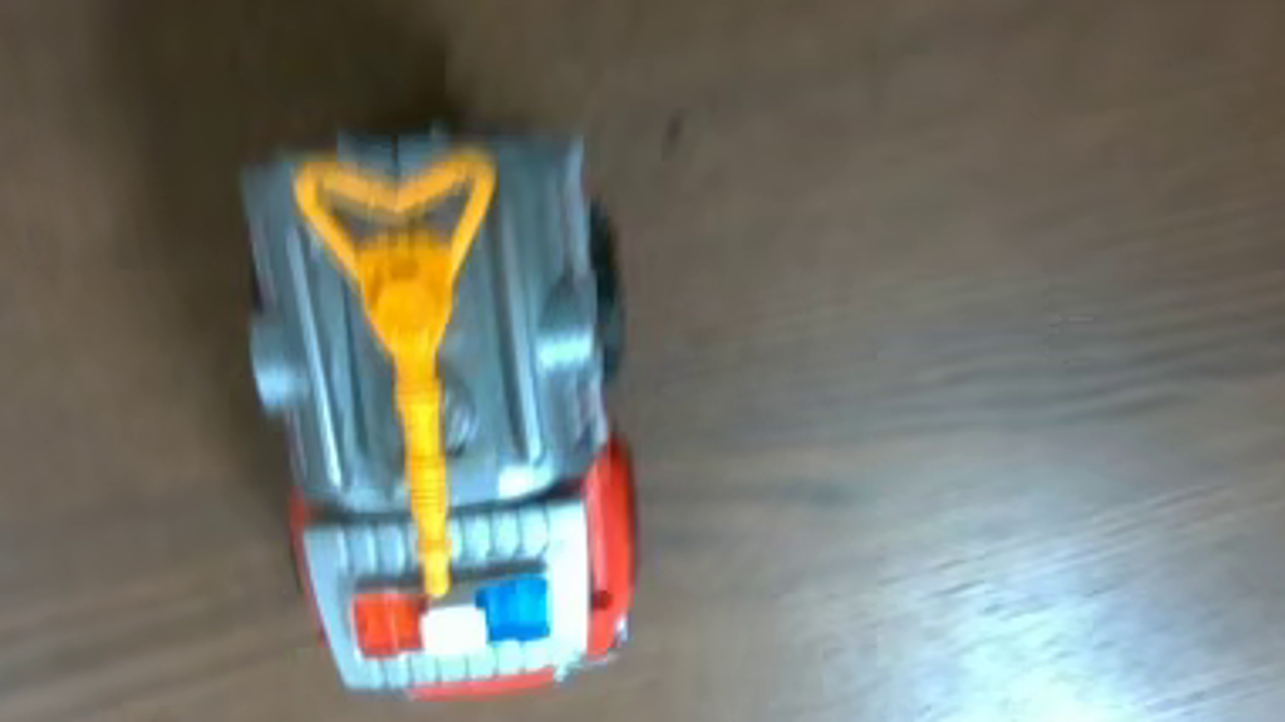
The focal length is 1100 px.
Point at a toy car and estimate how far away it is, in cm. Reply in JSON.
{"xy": [440, 315], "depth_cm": 14.1}
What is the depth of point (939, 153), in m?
0.220
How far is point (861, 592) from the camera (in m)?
0.245
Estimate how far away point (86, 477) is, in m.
0.218
